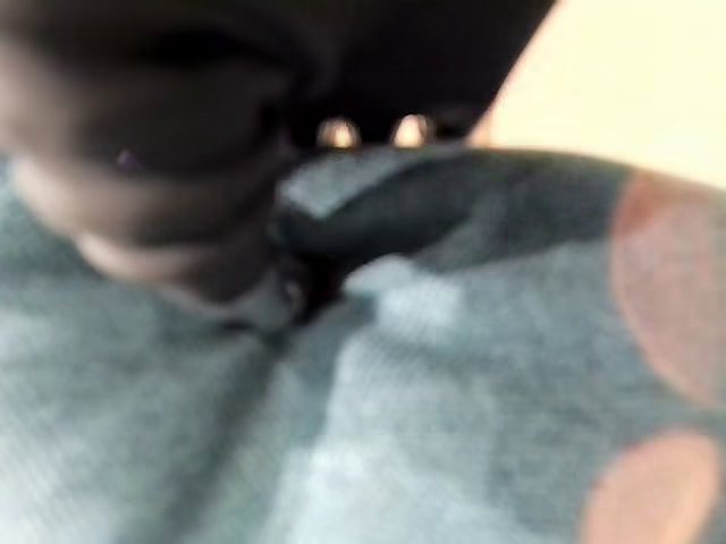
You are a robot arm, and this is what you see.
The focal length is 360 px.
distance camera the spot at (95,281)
roughly 7.6 cm
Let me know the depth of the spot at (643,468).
roughly 7.7 cm
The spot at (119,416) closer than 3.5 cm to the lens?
no
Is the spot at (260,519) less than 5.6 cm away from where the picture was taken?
no
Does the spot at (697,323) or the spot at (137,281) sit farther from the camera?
the spot at (697,323)
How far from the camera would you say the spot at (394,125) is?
roughly 8.4 cm
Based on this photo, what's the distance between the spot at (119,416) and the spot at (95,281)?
roughly 2.9 cm
